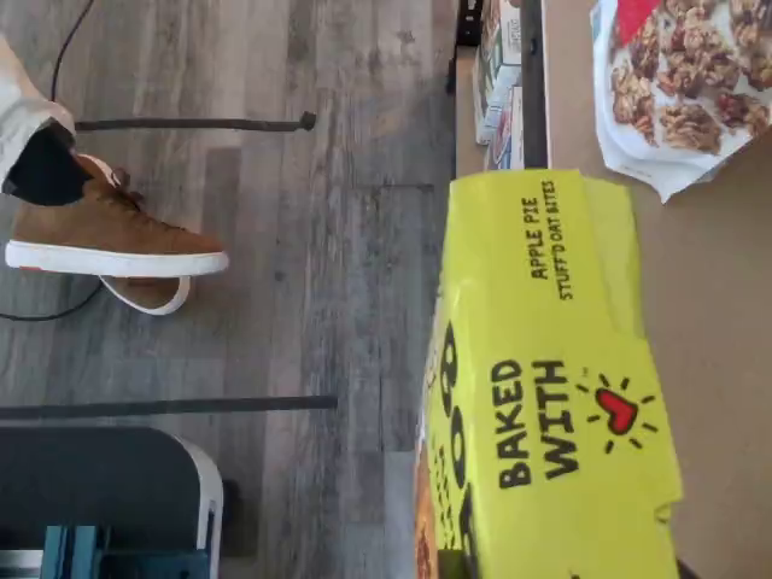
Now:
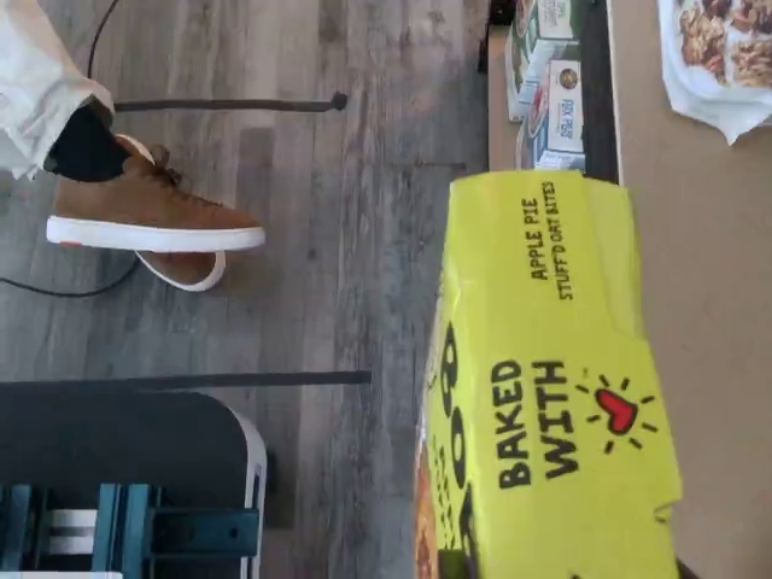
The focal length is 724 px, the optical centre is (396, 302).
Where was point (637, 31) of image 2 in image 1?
[572, 84]
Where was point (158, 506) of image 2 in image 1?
[106, 548]
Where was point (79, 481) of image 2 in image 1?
[25, 520]
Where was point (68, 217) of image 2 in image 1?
[27, 242]
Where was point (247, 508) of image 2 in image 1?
[200, 548]
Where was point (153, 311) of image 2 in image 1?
[116, 335]
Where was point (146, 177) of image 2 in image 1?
[106, 201]
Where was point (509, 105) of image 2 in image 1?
[476, 128]
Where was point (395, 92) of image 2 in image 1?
[363, 112]
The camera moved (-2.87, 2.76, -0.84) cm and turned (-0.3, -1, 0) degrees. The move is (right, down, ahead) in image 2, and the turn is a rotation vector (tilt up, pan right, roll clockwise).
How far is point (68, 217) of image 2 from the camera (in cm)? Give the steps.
In image 1: (27, 242)
Lens distortion: small
With the camera's turn undone = (27, 242) rotated by (0.3, 1, 0) degrees = (43, 239)
Disparity in x = 43 − 68 = -25 px
Pixels from centre = 43 − 396 = -353 px
Depth = (focal length × move right − pixels from centre × move ahead) ÷ disparity = (724 × (-2.87) − (-353) × (-0.84)) ÷ (-25) = (-2077.88 − 296.52) ÷ (-25) = -2374.4 ÷ (-25) = 95.0 cm
